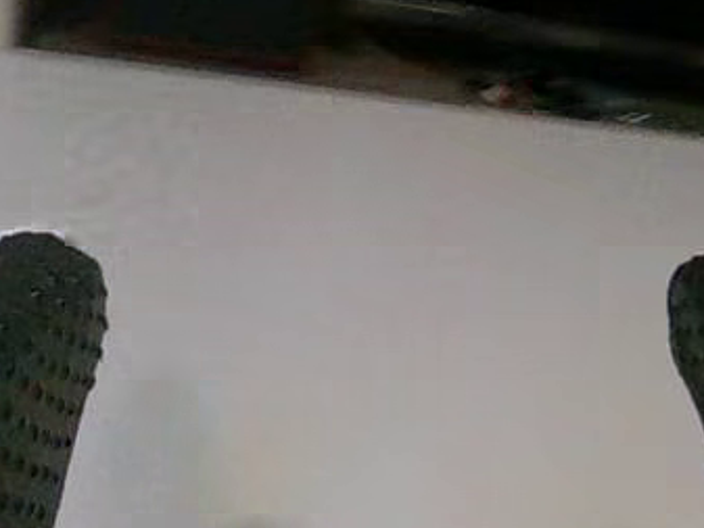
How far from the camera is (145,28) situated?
0.854m

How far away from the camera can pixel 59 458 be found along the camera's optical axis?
0.087 m

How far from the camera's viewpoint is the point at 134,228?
0.289 meters

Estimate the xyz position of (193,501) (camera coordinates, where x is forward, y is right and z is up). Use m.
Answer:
(0.184, -0.034, -0.051)

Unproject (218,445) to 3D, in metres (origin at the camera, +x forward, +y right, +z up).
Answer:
(0.200, -0.031, -0.042)

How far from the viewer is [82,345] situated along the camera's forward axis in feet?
0.304

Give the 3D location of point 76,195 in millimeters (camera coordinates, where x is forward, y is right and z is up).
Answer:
(301, -99, 25)

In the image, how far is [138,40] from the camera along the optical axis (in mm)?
854

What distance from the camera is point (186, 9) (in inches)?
33.48

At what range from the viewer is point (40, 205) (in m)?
0.287

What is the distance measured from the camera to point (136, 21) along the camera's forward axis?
2.789 feet

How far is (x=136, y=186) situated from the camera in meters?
0.321
